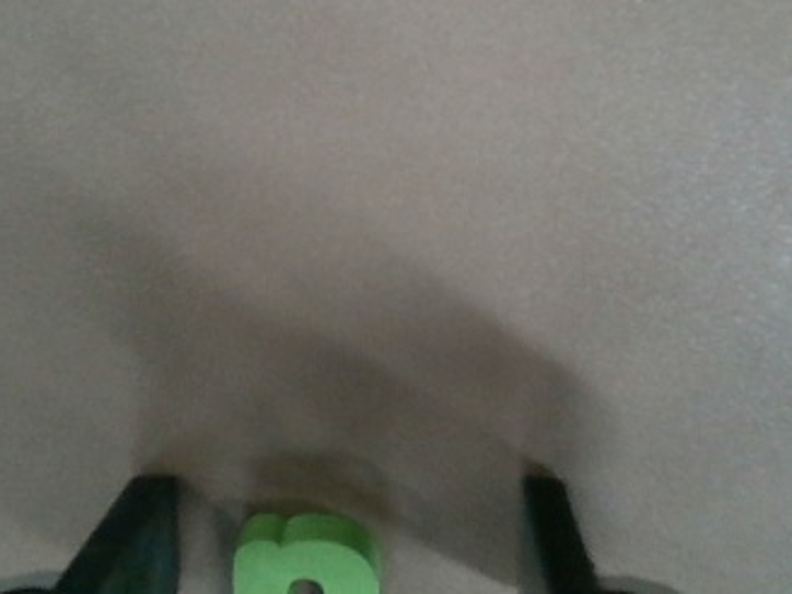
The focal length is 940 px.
<question>to point at the light green arch-shaped letter how must the gripper move in left right and up down
Measure in centimeters.</question>
<answer>0.3 to the left, 0.9 up</answer>
<question>distance camera the light green arch-shaped letter
Measure in centimeters. Just the number.</question>
<answer>14.7</answer>
